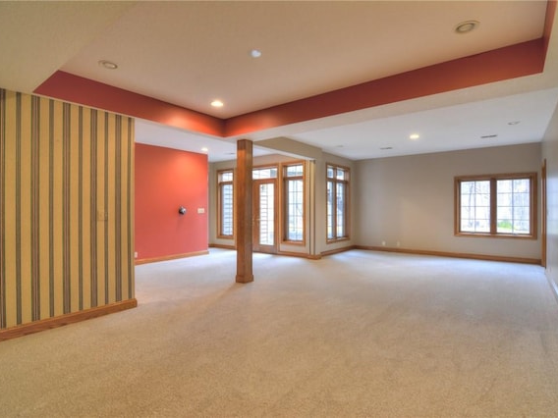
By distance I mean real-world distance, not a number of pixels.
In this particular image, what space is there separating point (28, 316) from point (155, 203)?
4.14m

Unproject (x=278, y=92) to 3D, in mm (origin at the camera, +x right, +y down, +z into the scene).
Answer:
(-6, -1389, 3779)

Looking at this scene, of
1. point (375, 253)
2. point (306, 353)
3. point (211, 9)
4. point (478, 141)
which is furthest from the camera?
point (375, 253)

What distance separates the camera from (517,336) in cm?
299

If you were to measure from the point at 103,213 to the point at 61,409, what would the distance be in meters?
2.19

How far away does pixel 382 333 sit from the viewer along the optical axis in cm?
306

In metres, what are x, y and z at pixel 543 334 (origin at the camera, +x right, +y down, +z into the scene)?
(2.53, 1.20, 3.03)

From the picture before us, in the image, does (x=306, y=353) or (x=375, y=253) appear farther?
(x=375, y=253)

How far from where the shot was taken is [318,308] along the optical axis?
380 cm

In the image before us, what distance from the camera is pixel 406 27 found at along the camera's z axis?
241 cm

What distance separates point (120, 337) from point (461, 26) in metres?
3.92

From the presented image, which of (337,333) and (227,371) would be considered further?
(337,333)

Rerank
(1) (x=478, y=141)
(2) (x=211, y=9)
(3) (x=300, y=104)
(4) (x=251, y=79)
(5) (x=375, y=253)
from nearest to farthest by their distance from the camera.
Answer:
(2) (x=211, y=9) → (4) (x=251, y=79) → (3) (x=300, y=104) → (1) (x=478, y=141) → (5) (x=375, y=253)

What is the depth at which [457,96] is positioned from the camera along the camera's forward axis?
10.3 feet

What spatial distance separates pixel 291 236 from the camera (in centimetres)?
800

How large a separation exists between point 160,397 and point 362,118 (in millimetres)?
3469

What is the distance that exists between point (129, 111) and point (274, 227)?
16.6 feet

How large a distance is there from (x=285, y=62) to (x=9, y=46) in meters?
2.07

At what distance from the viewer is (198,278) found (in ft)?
17.8

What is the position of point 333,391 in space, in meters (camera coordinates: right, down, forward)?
(0.36, 1.21, 2.11)

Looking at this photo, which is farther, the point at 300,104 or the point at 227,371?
the point at 300,104

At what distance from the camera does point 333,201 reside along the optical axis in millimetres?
8372

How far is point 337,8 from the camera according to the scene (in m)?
2.17
